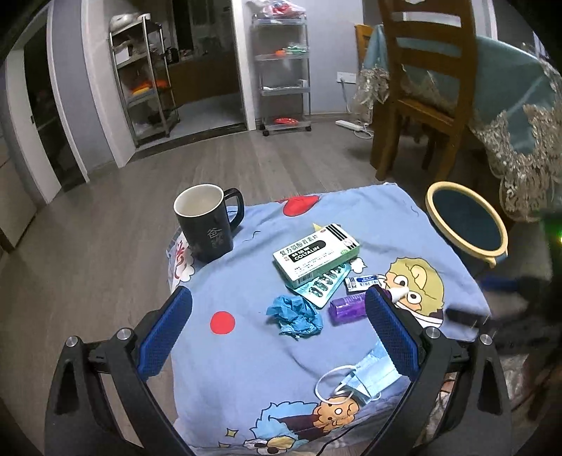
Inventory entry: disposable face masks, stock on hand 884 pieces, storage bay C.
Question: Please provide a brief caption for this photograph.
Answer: Robot gripper above household items on cartoon-print cloth

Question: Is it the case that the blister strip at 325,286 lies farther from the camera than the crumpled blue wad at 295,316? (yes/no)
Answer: yes

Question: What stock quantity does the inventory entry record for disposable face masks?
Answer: 884 pieces

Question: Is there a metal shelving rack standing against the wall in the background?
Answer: Yes, a metal shelving rack stands against the wall.

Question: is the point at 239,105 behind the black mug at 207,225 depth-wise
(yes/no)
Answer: yes

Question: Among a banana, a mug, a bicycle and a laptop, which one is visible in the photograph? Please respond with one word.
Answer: Mug

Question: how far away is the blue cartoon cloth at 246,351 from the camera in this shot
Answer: 0.251 m

